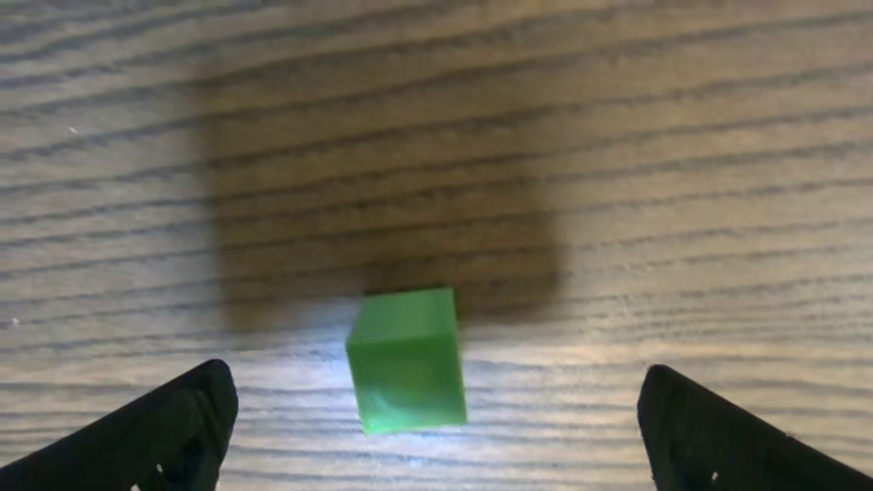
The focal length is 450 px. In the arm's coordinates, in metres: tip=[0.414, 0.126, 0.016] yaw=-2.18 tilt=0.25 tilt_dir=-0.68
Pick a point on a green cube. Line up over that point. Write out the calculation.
Green cube: pixel (407, 360)
Going straight down, the gripper lands at: (435, 374)
Offset right in the image ≈ -0.007 m
Offset up in the image ≈ 0.003 m
Image right, in the arm's axes = (cos(yaw), sin(yaw)) = (cos(-2.18), sin(-2.18)) = (-0.572, -0.820)
Image up, in the arm's axes = (-sin(yaw), cos(yaw)) = (0.820, -0.572)
Move = offset right · image right + offset up · image up = -0.007 · (-0.572, -0.820) + 0.003 · (0.820, -0.572) = (0.006, 0.004) m
Goal = tip + move = (0.414, 0.126) + (0.006, 0.004) = (0.420, 0.130) m
Distance to move = √(0.006² + 0.004²) = 0.007 m
Already lined up (within 0.02 m)? 0.007 < 0.02, so yes
